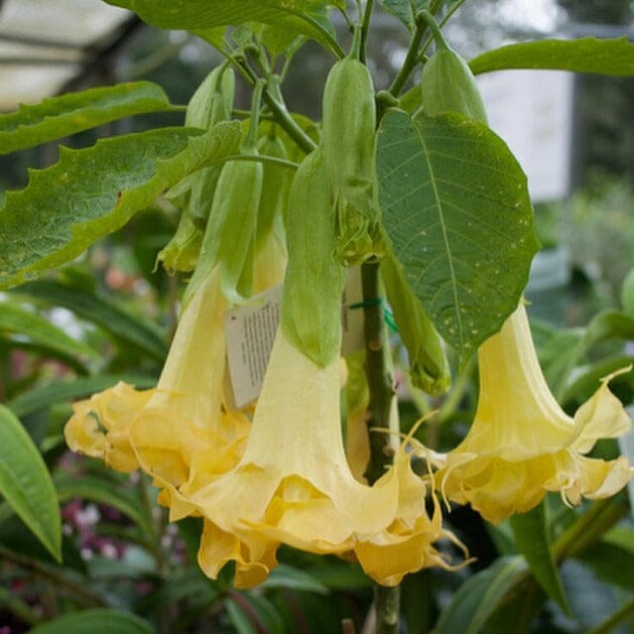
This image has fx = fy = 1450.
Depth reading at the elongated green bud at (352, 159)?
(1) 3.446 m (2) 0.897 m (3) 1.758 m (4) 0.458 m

2

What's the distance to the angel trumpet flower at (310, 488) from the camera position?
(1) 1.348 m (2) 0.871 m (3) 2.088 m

2

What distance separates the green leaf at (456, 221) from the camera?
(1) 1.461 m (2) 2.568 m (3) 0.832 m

3

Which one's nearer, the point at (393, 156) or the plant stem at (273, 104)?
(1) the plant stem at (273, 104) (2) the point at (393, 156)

2

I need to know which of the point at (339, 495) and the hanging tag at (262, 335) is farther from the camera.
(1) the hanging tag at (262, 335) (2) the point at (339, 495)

1

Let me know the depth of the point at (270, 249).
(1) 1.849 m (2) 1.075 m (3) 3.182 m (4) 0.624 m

2

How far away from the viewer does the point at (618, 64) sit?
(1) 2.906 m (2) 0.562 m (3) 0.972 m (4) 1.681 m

3

